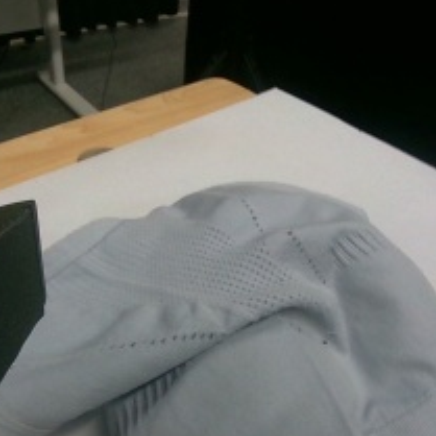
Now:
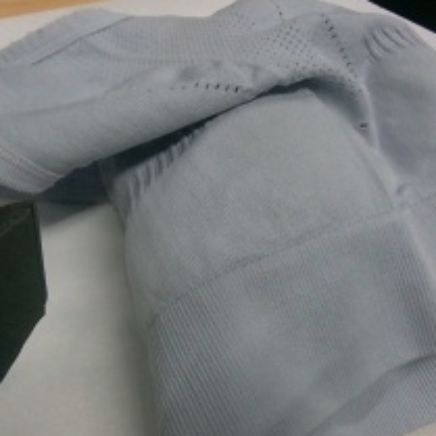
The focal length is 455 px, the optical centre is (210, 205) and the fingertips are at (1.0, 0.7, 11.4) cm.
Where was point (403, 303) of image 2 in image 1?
out of view
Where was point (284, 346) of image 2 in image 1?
out of view
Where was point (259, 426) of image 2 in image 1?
out of view
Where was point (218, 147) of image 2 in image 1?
[195, 391]
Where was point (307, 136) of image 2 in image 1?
[276, 376]
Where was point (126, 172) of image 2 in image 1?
[115, 403]
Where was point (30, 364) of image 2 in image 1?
out of view
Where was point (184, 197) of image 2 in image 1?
out of view
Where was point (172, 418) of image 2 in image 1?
out of view
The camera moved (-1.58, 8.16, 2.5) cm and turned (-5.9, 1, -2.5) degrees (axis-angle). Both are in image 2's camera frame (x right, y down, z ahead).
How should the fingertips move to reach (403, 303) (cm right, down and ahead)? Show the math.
In image 1: out of view, so can't triangulate
Depth by eye: about 16.2 cm
Right of the camera = (x - centre x) * depth / focal length = (403 - 210) * 16.2 / 455 = 6.9 cm
Down from the camera = (y - centre y) * depth / focal length = (303 - 205) * 16.2 / 455 = 3.5 cm
Offset = (right, down, depth) - fingertips = (6.9, 3.5, 16.2) - (1.0, 0.7, 11.4) = (5.9, 2.8, 4.8) cm
Would the fingertips close on that exact spot? no
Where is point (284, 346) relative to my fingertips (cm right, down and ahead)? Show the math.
In image 1: out of view, so can't triangulate
Depth by eye: about 14.3 cm
Right of the camera = (x - centre x) * depth / focal length = (284 - 210) * 14.3 / 455 = 2.3 cm
Down from the camera = (y - centre y) * depth / focal length = (346 - 205) * 14.3 / 455 = 4.4 cm
Offset = (right, down, depth) - fingertips = (2.3, 4.4, 14.3) - (1.0, 0.7, 11.4) = (1.3, 3.7, 2.9) cm
Would the fingertips close on that exact spot? no
